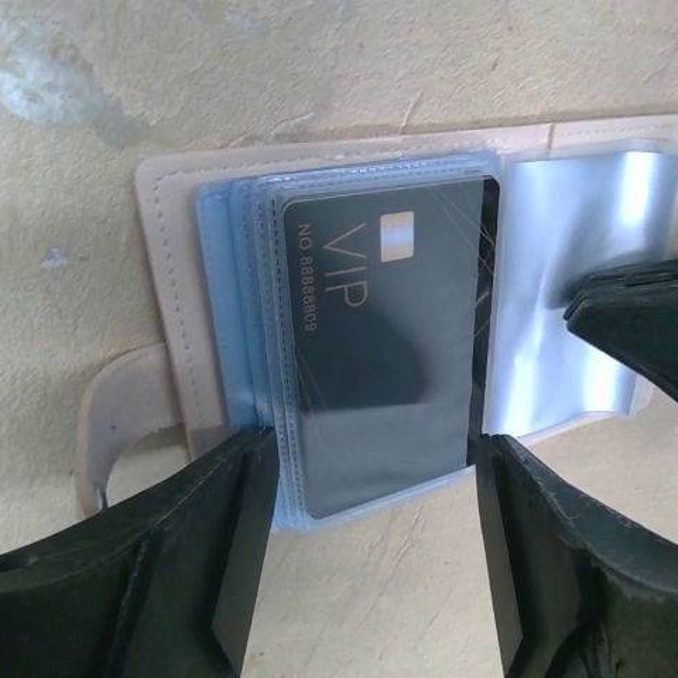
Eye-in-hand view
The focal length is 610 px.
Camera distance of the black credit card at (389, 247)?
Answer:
around 5.7 in
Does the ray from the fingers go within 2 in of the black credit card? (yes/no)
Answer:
yes
